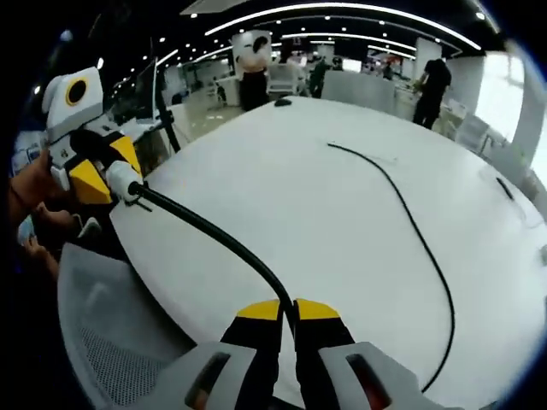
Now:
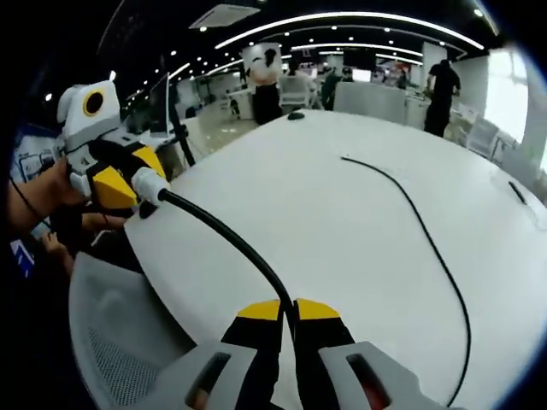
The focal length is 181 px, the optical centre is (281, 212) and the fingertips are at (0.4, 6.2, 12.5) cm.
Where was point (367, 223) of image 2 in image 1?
[355, 212]
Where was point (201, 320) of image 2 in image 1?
[195, 318]
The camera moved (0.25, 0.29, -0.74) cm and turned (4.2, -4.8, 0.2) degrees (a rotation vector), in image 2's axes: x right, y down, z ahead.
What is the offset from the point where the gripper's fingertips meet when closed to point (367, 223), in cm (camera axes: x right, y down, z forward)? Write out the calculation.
Same point in image 1: (355, 212)
Lens distortion: small
Corrected for the turn = (355, 212) rotated by (-4.2, 4.8, -0.2) degrees = (374, 225)
Parallax in x = 374 − 367 = 7 px, too small to triangulate
Estimated depth ≈ 32.1 cm
Right of the camera ≈ 16.4 cm
Down from the camera ≈ 2.1 cm
From the fingertips = (right, down, depth) − fingertips = (16.4, 2.1, 32.1) − (0.4, 6.2, 12.5) = (16.0, -4.1, 19.6) cm
Between the fingers? no
